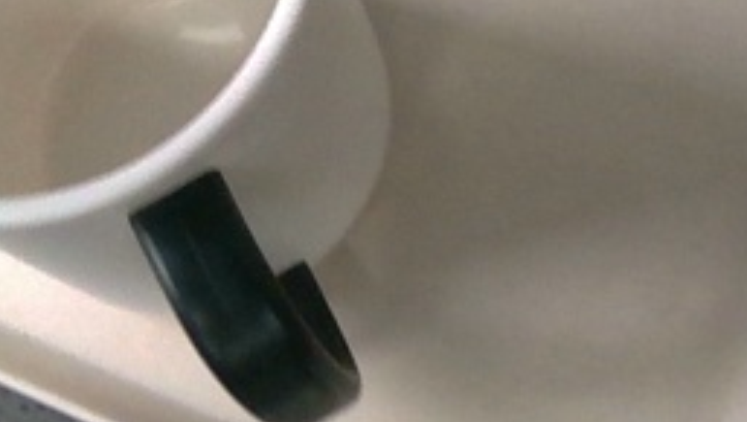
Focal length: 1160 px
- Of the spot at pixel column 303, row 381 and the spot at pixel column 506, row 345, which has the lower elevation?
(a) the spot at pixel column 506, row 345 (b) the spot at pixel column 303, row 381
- (a) the spot at pixel column 506, row 345
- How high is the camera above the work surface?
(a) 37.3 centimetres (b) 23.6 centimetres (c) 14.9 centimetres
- (b) 23.6 centimetres
